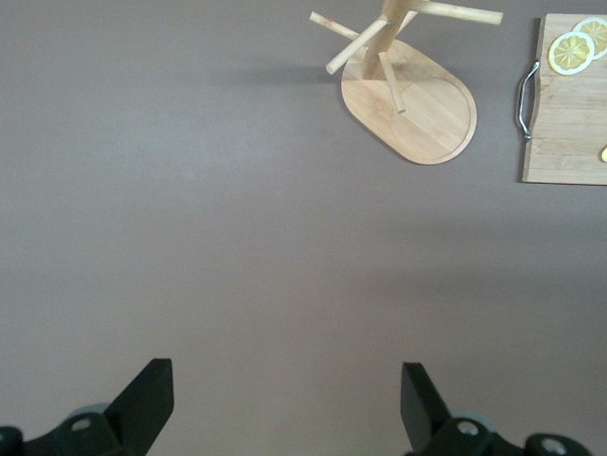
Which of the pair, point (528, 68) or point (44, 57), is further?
point (44, 57)

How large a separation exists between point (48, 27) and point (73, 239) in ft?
1.079

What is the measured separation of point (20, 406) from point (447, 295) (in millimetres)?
773

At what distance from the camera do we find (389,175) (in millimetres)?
608

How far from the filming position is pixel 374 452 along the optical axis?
0.670 m

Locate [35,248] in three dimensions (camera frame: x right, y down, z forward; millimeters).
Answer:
(-448, 35, 655)

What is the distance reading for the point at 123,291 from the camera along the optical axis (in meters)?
0.656

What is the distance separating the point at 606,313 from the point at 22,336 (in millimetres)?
987

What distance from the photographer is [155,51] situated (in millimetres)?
604

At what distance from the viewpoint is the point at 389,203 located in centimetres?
61.4

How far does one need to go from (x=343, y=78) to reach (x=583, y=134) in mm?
367

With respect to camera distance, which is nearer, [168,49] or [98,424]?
[98,424]

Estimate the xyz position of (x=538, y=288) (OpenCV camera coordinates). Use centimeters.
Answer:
(38.2, 9.9, 61.8)

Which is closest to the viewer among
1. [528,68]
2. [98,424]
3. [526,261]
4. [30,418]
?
[98,424]

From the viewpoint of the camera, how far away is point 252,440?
2.229ft

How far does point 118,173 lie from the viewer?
2.070 ft

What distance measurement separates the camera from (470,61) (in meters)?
0.580

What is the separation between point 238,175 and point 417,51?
1.078 feet

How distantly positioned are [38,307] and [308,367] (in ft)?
1.553

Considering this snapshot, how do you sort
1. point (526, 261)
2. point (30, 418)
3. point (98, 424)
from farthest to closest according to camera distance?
point (30, 418) → point (526, 261) → point (98, 424)

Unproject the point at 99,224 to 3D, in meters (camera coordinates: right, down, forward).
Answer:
(-0.335, -0.006, 0.643)

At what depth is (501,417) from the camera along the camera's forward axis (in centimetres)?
64.9

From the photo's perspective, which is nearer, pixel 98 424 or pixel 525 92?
pixel 98 424
